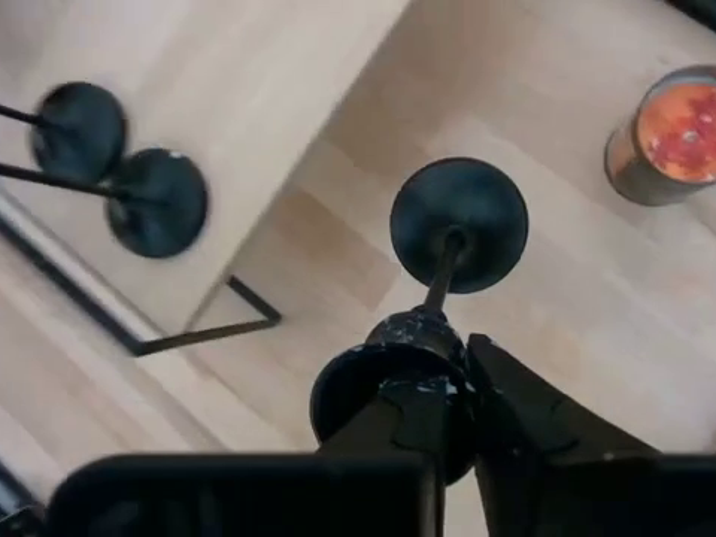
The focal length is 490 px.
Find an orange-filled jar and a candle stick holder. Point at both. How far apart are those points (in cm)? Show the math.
Orange-filled jar: at (685, 132), depth: about 30.8 cm
Candle stick holder: at (457, 224), depth: about 16.9 cm
Offset in the image plane: about 17.8 cm
Depth offset = 30.8 - 16.9 = 13.9 cm
Straight-line distance = sqrt(offset in the image plane^2 + depth offset^2) = sqrt(17.8^2 + 13.9^2) = 22.6 cm
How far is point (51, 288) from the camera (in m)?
0.499
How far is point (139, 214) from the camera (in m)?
0.293
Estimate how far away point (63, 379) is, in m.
0.494
